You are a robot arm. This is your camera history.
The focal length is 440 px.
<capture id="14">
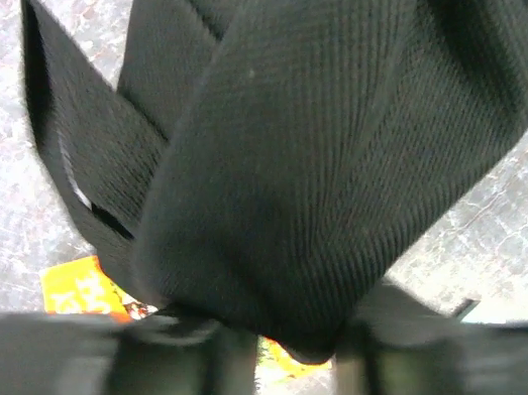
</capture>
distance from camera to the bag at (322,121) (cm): 8.3
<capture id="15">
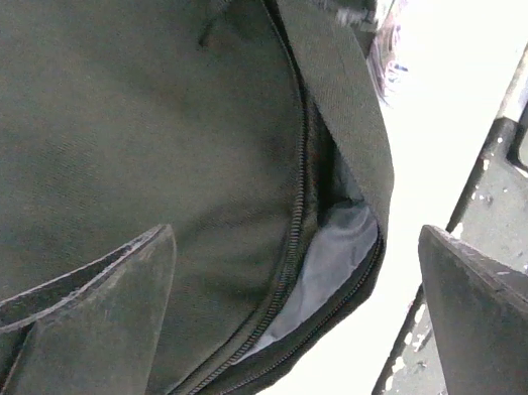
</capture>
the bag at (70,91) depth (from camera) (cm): 18.2
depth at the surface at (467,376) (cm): 10.3
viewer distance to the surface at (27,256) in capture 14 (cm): 39.3
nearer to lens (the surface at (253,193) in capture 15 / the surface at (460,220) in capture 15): surface at (253,193) in capture 15
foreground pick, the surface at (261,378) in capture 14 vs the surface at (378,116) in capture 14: surface at (378,116) in capture 14
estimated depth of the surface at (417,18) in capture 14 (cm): 8.4
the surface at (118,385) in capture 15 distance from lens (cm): 10.6
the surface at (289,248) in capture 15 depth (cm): 22.9
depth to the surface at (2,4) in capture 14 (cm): 46.2
